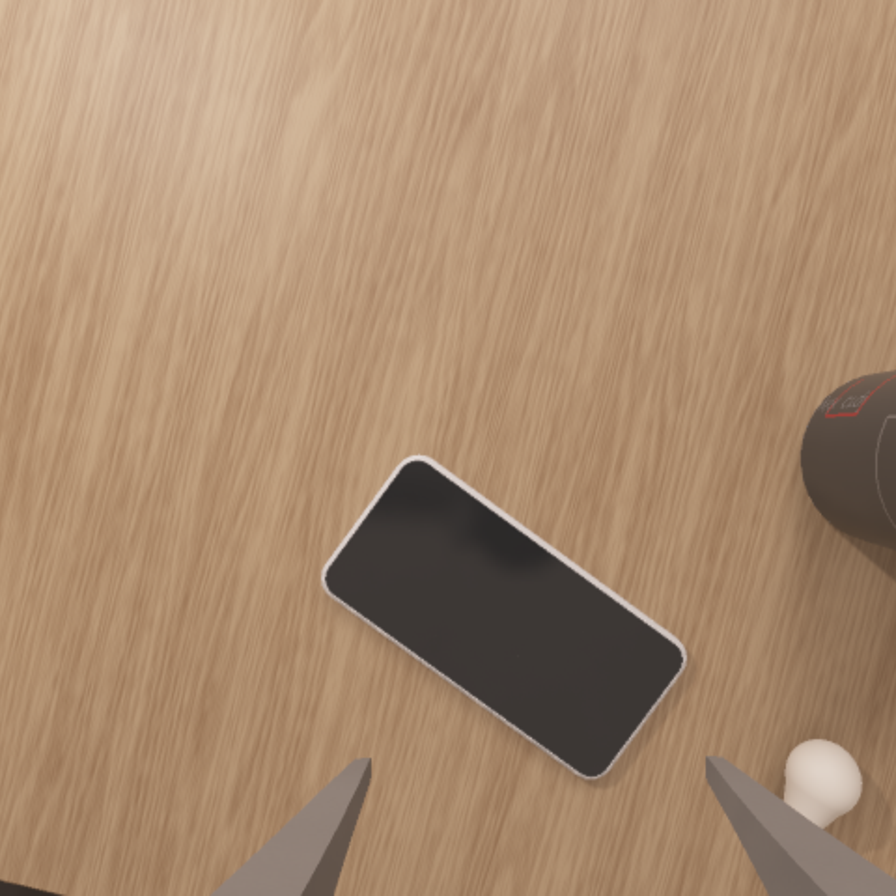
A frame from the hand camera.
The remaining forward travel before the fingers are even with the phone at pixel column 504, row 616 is 0.15 m.
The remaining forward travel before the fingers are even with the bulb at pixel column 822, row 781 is 0.13 m.
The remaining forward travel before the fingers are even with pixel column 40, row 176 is 0.16 m.
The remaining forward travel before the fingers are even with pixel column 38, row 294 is 0.16 m.
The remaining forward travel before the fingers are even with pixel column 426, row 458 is 0.16 m.
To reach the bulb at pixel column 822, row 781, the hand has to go right.
